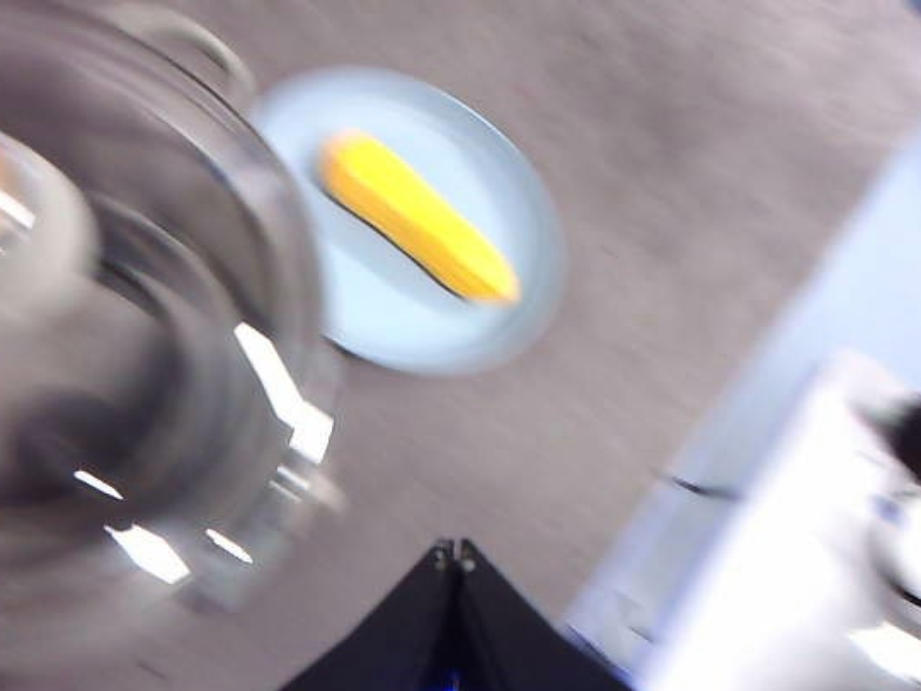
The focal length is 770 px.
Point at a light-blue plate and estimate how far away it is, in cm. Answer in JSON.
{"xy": [390, 314], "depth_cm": 46.6}
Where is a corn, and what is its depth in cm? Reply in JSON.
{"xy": [363, 174], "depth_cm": 45.4}
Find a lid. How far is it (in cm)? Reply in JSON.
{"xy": [113, 434], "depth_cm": 37.6}
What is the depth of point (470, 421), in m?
0.463
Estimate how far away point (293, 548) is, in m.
0.408
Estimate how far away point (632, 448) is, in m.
0.490
